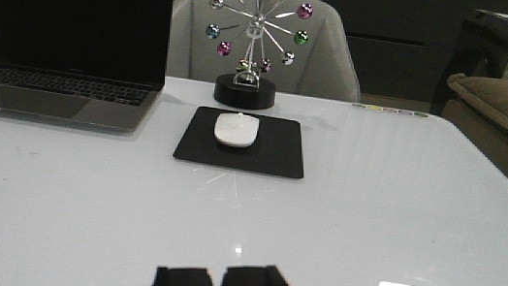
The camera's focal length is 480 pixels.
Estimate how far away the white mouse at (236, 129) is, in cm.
66.3
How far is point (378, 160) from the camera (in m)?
0.67
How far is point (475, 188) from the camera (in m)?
0.62
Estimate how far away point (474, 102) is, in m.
1.50
